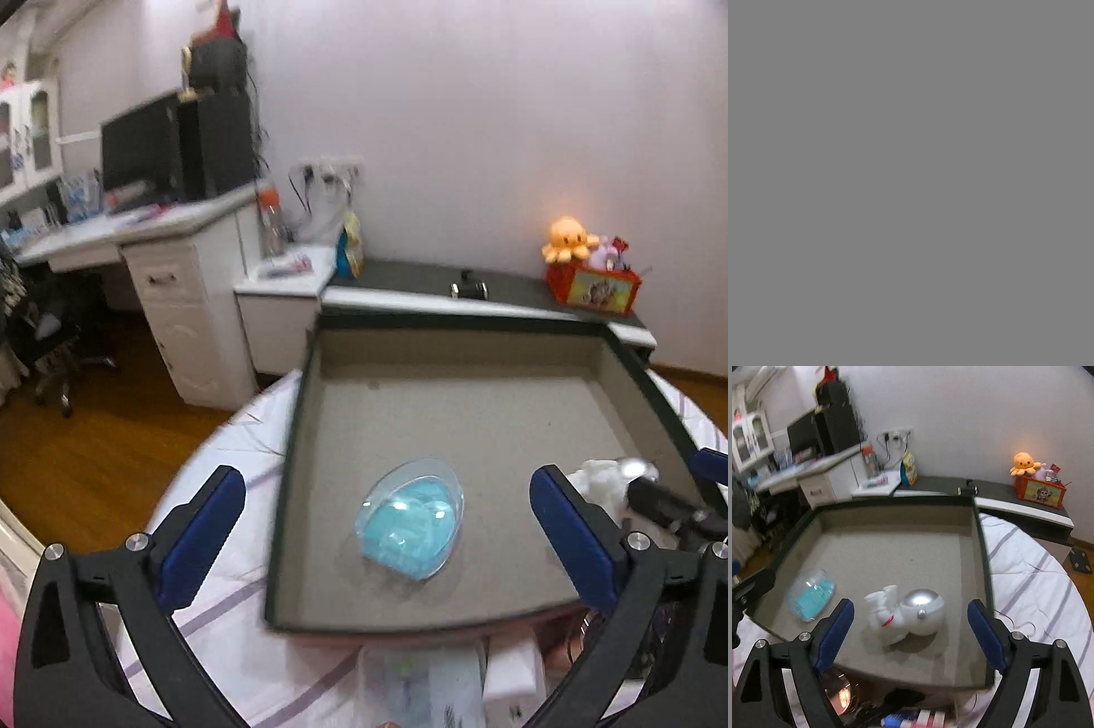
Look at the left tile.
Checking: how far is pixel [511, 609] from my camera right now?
Somewhere near 0.145 m.

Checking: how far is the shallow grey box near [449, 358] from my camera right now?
Somewhere near 0.304 m.

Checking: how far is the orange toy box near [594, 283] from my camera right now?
Somewhere near 0.979 m.

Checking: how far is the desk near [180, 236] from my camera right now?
Somewhere near 0.815 m.

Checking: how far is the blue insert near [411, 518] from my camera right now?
Somewhere near 0.191 m.

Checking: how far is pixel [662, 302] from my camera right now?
Somewhere near 1.119 m.

